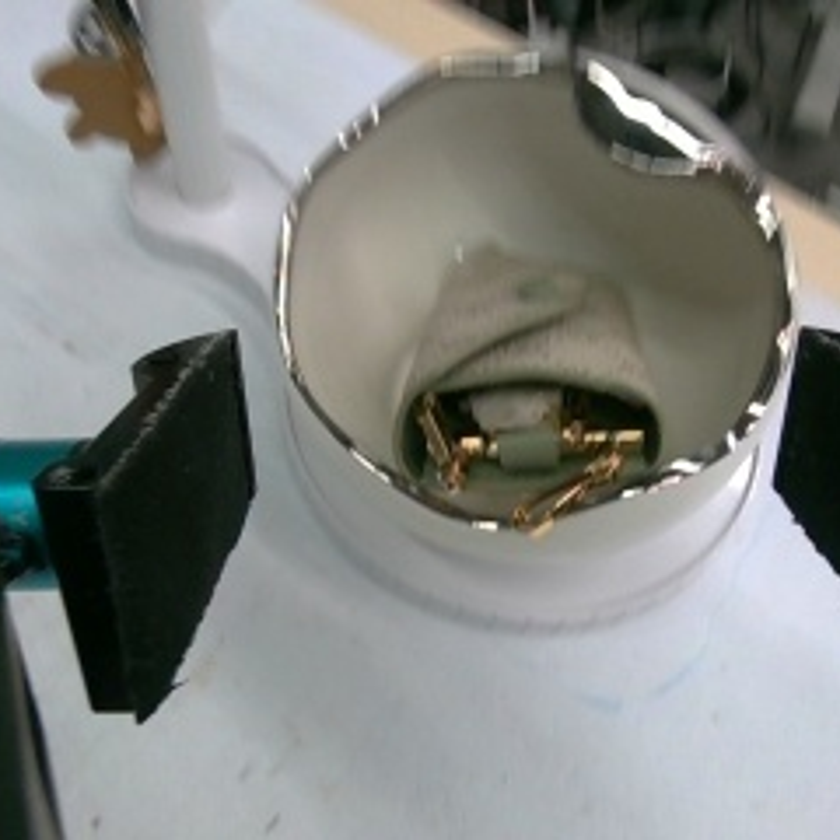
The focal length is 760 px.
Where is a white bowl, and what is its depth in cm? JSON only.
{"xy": [467, 166], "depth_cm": 21.9}
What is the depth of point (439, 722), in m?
0.216
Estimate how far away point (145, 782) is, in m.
0.199
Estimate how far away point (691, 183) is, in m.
0.178
